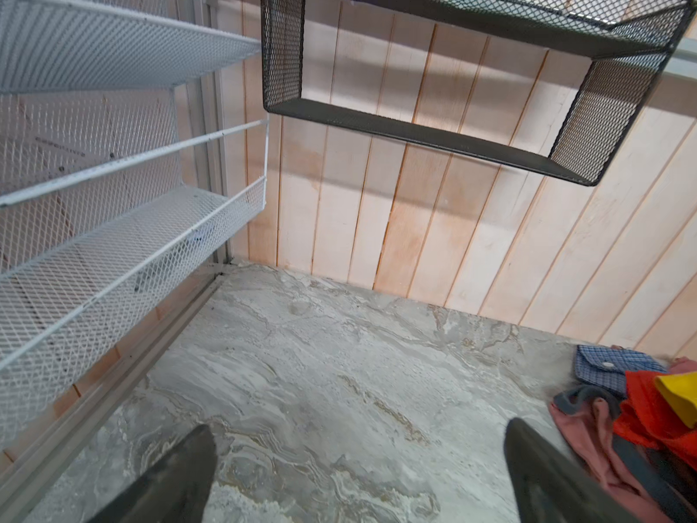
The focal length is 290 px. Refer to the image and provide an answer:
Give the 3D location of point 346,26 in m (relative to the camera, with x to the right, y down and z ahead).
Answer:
(-0.002, -0.274, 0.371)

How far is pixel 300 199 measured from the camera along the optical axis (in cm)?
49.7

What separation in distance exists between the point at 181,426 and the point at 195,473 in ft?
0.875

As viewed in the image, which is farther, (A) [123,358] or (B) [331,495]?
(A) [123,358]

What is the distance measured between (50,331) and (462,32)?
46.0 cm

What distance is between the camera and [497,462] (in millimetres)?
307

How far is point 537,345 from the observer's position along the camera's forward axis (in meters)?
0.463

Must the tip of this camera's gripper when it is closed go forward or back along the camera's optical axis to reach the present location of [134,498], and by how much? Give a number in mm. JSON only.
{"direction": "back", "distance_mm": 27}

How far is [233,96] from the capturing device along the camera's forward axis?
17.22 inches

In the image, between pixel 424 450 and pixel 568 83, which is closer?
pixel 424 450

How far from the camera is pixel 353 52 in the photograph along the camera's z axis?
38.3cm

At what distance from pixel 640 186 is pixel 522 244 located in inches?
6.45

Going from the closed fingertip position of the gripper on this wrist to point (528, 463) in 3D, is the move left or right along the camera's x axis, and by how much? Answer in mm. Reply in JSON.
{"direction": "right", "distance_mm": 46}

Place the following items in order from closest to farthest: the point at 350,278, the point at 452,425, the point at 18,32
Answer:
the point at 18,32
the point at 452,425
the point at 350,278

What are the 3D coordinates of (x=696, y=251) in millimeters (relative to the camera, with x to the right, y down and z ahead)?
(527, -15, 421)

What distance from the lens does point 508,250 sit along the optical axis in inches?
18.57

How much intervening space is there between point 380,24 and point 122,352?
0.510 m

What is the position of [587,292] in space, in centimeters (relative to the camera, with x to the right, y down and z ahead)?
(40.6, 4.9, 47.9)

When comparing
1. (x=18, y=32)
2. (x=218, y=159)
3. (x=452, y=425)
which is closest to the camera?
(x=18, y=32)

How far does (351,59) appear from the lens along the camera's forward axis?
38.8cm

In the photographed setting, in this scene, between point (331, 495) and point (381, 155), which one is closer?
point (331, 495)

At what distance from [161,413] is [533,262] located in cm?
54.5

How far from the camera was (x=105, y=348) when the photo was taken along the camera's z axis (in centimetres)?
20.2

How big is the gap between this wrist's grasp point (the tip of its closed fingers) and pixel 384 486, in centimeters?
23.8

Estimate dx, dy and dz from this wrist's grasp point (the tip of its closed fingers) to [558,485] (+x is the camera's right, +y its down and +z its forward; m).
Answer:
(0.046, -0.004, -0.028)

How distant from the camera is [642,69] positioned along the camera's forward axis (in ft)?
0.780

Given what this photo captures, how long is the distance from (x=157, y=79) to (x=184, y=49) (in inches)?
3.72
